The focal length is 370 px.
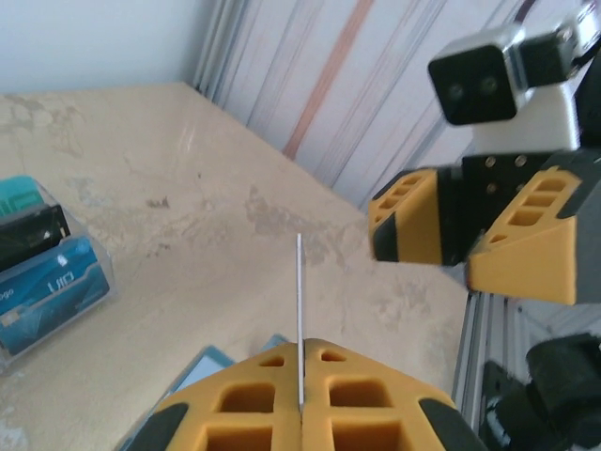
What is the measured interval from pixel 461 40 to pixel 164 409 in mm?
219

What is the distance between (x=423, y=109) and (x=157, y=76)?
56.1 centimetres

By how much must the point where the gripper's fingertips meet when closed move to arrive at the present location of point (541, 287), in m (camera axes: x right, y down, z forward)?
(0.092, -0.010, 0.044)

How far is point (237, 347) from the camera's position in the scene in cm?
36.8

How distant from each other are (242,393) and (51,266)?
0.29 metres

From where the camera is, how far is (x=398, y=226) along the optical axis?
19.3cm

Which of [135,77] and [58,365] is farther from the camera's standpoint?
[135,77]

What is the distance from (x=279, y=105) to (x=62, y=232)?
0.55 meters

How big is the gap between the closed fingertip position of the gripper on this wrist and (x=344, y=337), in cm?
36.7

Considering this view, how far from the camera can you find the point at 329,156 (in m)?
0.76

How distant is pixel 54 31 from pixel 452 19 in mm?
627

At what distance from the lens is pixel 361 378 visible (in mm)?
71

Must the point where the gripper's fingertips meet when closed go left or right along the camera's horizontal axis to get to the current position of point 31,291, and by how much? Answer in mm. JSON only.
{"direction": "left", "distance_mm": 206}

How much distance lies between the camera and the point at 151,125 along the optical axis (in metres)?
0.60

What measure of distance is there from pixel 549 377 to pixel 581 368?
0.096 ft

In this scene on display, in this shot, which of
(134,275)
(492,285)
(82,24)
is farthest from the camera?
(82,24)

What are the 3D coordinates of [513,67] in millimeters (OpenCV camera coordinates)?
(105, -76, 176)

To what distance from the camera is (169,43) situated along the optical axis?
76.3cm

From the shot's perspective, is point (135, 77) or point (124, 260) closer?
point (124, 260)

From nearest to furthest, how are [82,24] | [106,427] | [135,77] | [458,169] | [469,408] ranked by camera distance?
[458,169] < [106,427] < [469,408] < [82,24] < [135,77]

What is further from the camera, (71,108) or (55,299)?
(71,108)

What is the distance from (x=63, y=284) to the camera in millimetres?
303

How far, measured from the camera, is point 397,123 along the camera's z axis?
0.68 metres

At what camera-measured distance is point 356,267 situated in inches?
21.92

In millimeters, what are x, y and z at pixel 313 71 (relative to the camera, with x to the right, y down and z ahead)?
(32, -297, 718)

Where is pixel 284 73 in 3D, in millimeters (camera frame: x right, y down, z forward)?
(-26, -305, 747)

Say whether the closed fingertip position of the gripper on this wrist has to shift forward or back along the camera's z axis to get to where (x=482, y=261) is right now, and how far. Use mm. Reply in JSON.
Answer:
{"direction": "forward", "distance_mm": 46}
